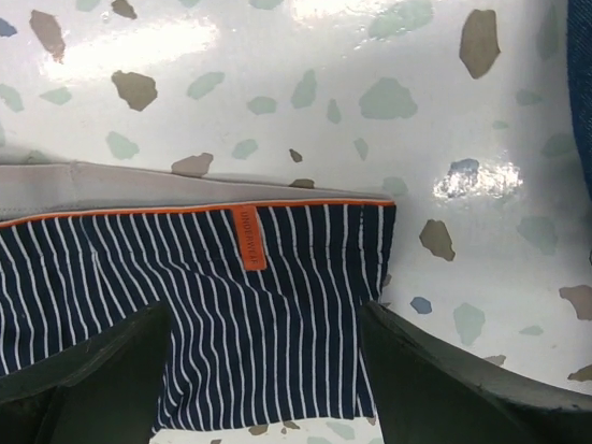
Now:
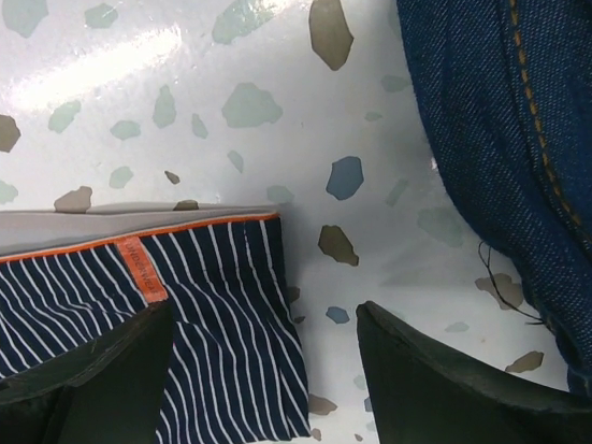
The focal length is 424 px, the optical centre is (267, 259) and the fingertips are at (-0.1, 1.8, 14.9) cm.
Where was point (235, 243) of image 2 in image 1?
[348, 224]
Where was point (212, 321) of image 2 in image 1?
[303, 296]
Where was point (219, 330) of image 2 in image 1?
[308, 305]
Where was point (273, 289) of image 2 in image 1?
[374, 272]
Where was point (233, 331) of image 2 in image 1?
[320, 308]
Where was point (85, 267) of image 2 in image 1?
[196, 228]
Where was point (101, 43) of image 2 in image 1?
[259, 23]
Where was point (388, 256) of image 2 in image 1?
[482, 255]
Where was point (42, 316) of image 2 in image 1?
[137, 271]
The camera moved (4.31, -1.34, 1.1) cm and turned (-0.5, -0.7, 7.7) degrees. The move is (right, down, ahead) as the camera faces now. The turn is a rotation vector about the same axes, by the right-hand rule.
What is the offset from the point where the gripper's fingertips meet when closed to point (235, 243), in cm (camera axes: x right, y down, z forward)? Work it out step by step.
Match in image 1: (348, 224)
Lens distortion: small
With the camera's turn undone = (348, 224) rotated by (0.5, 0.7, -7.7) degrees = (348, 209)
Parallax in x = 348 - 235 = 113 px
Pixels from centre = 348 - 267 = 81 px
Depth = (focal length × move right - pixels from centre × move ahead) / parallax = (424 × 4.31 - 81 × 1.1) / 113 = (1827.44 - 89.1) / 113 = 1738.34 / 113 = 15.4 cm
Right of the camera = (x - centre x) × depth / focal length = (235 - 267) × 15.4 / 424 = -1.2 cm
Down from the camera = (y - centre y) × depth / focal length = (243 - 259) × 15.4 / 424 = -0.6 cm
Offset = (right, down, depth) - fingertips = (-1.2, -0.6, 15.4) - (-0.1, 1.8, 14.9) = (-1.1, -2.4, 0.5) cm
Between the fingers? no
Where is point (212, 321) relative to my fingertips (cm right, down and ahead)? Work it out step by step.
Match in image 1: (303, 296)
Lens distortion: small
With the camera's turn undone = (303, 296) rotated by (0.5, 0.7, -7.7) degrees = (313, 287)
Parallax in x = 313 - 212 = 101 px
Pixels from centre = 313 - 267 = 46 px
Depth = (focal length × move right - pixels from centre × move ahead) / parallax = (424 × 4.31 - 46 × 1.1) / 101 = (1827.44 - 50.6) / 101 = 1776.84 / 101 = 17.6 cm
Right of the camera = (x - centre x) × depth / focal length = (212 - 267) × 17.6 / 424 = -2.3 cm
Down from the camera = (y - centre y) × depth / focal length = (321 - 259) × 17.6 / 424 = 2.6 cm
Offset = (right, down, depth) - fingertips = (-2.3, 2.6, 17.6) - (-0.1, 1.8, 14.9) = (-2.2, 0.8, 2.7) cm
Between the fingers? no
